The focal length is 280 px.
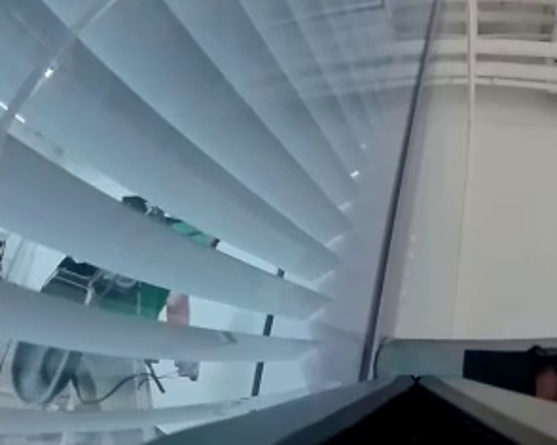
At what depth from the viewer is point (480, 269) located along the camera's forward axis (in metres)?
1.133

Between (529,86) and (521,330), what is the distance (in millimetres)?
1398

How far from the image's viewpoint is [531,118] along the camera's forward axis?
49.92 inches

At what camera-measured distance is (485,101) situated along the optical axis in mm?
1464

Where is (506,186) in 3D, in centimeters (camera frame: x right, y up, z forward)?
(121.0, 21.3, 120.5)

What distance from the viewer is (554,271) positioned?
0.935 meters

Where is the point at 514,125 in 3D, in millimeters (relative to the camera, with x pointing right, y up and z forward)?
(1404, 646, 1308)

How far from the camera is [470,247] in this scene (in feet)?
3.920

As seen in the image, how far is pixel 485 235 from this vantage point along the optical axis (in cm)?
117.4

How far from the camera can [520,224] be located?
3.617ft

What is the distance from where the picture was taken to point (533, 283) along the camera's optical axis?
0.976 m

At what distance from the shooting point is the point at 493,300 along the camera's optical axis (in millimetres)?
1054

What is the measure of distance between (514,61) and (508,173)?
26.30 inches

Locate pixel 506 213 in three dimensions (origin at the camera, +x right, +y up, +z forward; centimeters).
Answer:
(116.1, 5.6, 115.7)
